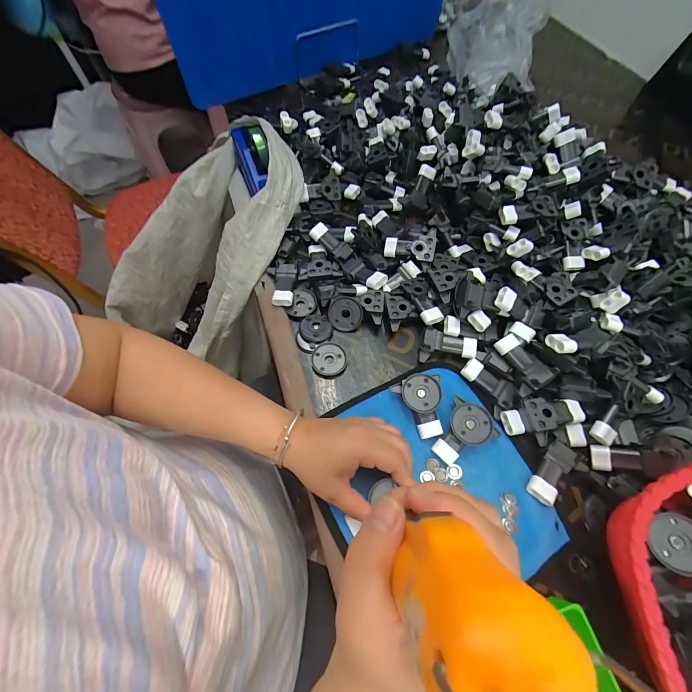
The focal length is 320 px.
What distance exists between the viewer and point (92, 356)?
0.959 feet

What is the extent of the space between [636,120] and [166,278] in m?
1.007

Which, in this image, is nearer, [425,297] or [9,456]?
[9,456]

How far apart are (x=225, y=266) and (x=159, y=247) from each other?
226 millimetres

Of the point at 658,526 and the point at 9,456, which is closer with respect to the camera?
the point at 9,456

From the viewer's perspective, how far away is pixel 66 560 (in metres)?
0.168

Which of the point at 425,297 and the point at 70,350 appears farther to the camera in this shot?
the point at 425,297

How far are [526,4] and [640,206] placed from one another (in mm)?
369

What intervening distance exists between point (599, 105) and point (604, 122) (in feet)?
0.167

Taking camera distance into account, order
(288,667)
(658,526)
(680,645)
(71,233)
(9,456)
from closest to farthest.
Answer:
(9,456) → (680,645) → (658,526) → (288,667) → (71,233)

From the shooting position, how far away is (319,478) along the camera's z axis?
279 millimetres

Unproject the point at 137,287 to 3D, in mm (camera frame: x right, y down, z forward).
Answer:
(-401, -112, 610)

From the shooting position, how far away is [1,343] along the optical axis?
0.647ft

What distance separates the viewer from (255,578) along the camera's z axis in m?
0.279

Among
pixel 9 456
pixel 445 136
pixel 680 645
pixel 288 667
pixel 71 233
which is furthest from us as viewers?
pixel 71 233

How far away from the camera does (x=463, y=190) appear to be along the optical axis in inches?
17.12

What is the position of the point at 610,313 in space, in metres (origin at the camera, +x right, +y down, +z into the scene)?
(0.306, -0.038, 0.368)

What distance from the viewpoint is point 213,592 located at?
0.243m

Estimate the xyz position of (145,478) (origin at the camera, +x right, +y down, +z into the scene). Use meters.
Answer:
(-0.151, 0.099, 0.238)

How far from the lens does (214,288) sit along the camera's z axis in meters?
0.492

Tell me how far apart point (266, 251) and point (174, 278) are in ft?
1.076

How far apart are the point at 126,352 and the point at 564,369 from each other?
1.453 feet

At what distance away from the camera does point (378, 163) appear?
1.666ft
